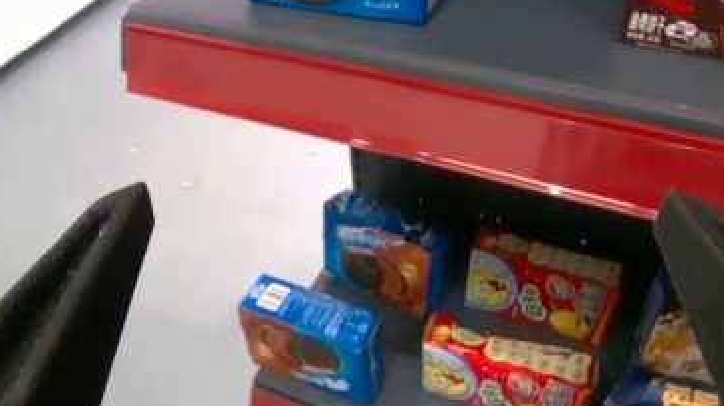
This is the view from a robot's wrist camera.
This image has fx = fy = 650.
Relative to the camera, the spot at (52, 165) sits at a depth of 1763 mm.
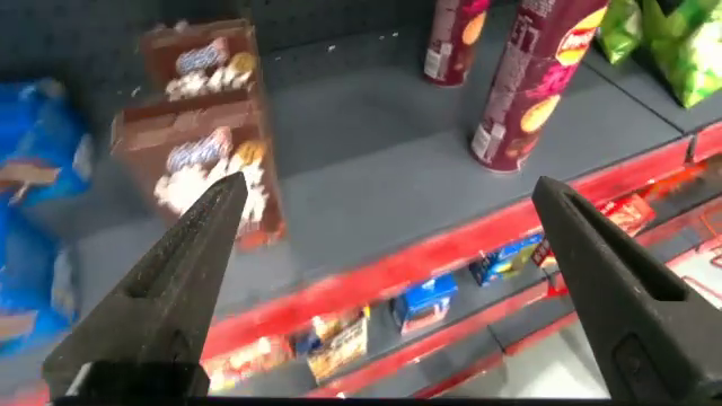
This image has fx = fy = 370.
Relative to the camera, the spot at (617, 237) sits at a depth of 95 mm.
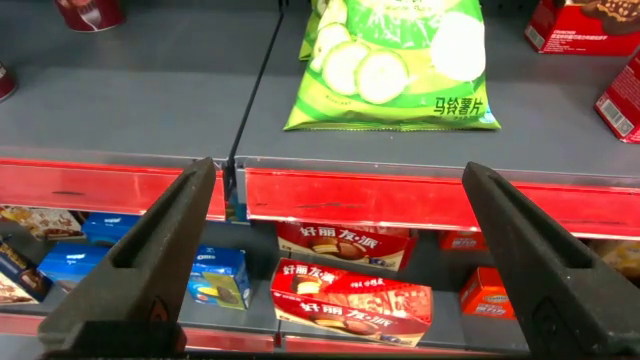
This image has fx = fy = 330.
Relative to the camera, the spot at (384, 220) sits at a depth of 255 mm.
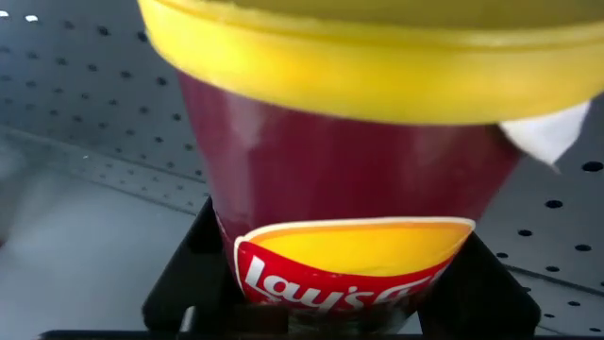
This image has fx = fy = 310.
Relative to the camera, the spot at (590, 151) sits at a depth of 121 mm.
